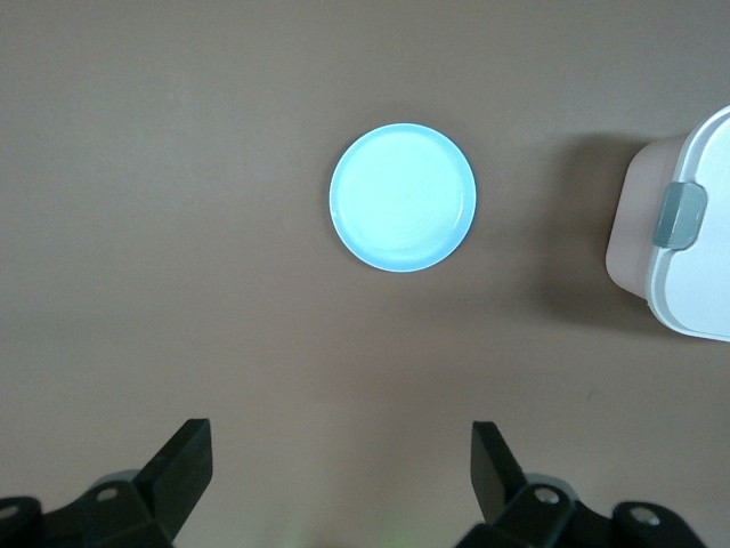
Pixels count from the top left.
<question>What's the distance to pixel 14,158 from the camera position? A rough figure will do. Answer in a sentence.</question>
<answer>Relative to the camera, pixel 14,158 sits at a depth of 56 centimeters.</answer>
<question>Report the depth value at pixel 249,234. A rough figure will do. Answer in a sentence.</question>
<answer>The z-distance from the camera to pixel 249,234 is 59 centimeters.</answer>
<question>Of pixel 129,144 and pixel 185,458, which is a longer way from the camera? Answer in a sentence.</question>
<answer>As for pixel 129,144 and pixel 185,458, the farther away is pixel 129,144.</answer>
<question>Let me know the depth of pixel 134,293. A rough figure will do. Answer in a sentence.</question>
<answer>Pixel 134,293 appears at a camera distance of 60 centimeters.</answer>
<question>Report the depth value at pixel 289,498. A rough figure will do. Answer in a sentence.</question>
<answer>Along the camera's viewing axis, pixel 289,498 is 66 centimeters out.</answer>
<question>Looking at this photo, what's the depth of pixel 391,273? A rough figure will do. Answer in a sentence.</question>
<answer>The distance from the camera to pixel 391,273 is 60 centimeters.</answer>
